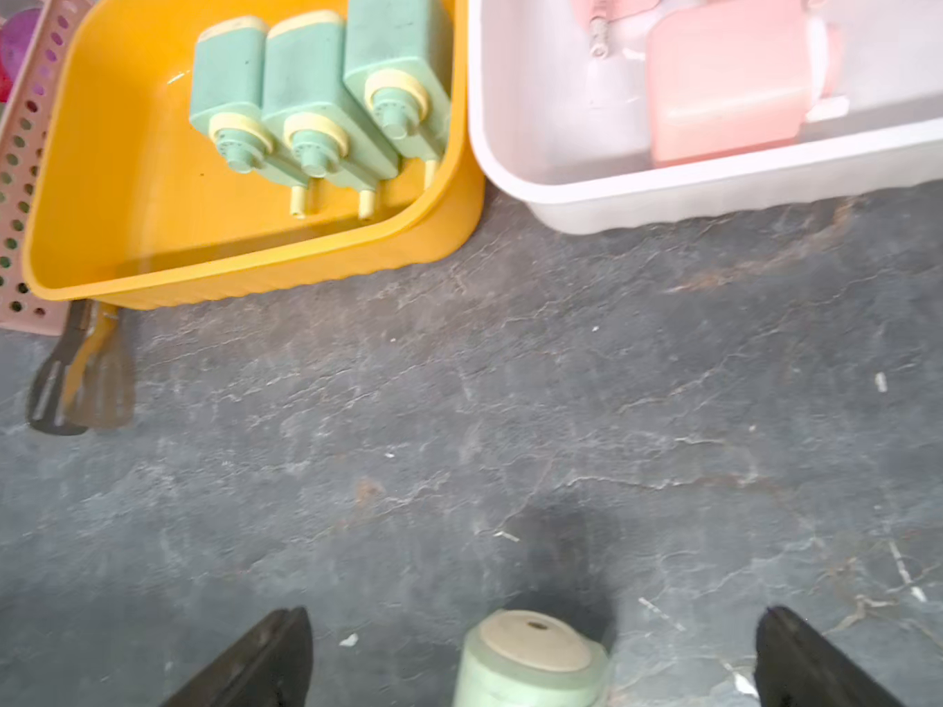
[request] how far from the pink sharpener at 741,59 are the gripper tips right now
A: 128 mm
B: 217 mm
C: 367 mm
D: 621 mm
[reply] B
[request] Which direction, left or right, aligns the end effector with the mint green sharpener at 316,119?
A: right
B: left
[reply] B
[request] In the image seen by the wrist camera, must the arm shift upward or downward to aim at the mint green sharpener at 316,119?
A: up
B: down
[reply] A
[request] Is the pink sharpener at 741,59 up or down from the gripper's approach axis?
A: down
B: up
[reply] B
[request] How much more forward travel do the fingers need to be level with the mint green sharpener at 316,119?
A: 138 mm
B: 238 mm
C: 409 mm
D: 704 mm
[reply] B
